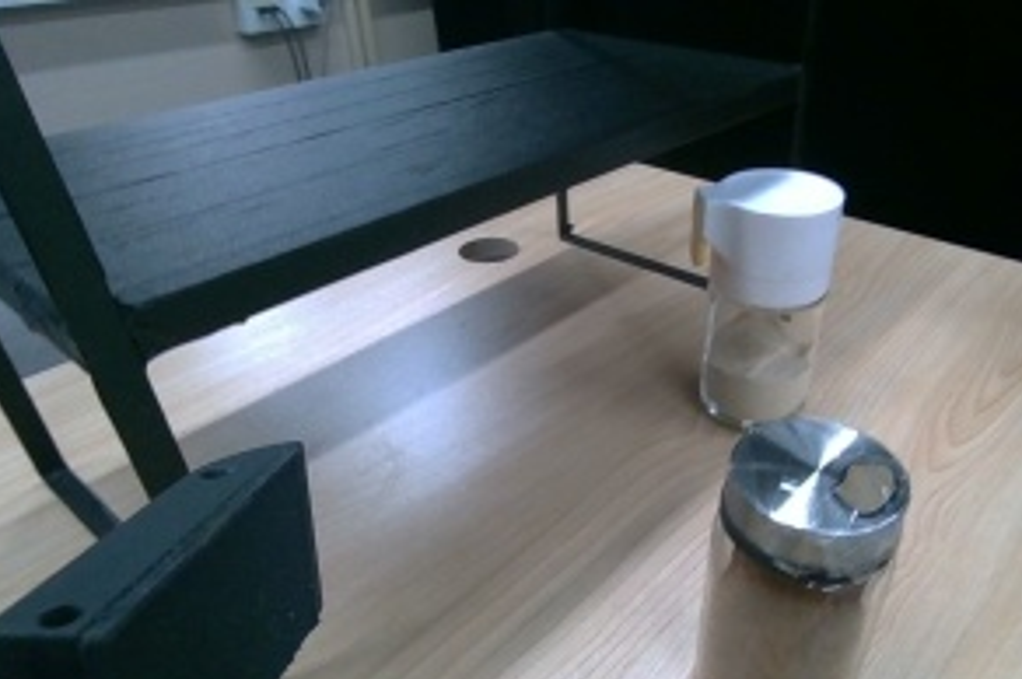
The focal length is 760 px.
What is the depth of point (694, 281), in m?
0.711
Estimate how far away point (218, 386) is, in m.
0.565
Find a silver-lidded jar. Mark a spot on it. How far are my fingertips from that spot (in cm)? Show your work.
Where the fingertips would meet: pixel (660, 464), depth ≈ 11.2 cm
Silver-lidded jar: pixel (817, 495), depth ≈ 26.4 cm
Ahead = object depth − fingertip depth = 26.4 − 11.2 = 15.2 cm
Right of the fingertips ≈ 6.9 cm
Down from the fingertips ≈ 2.0 cm
Straight-line distance = √(ahead² + right² + down²) = √(15.2² + 6.9² + 2.0²) = 16.8 cm
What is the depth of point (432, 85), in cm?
48.1
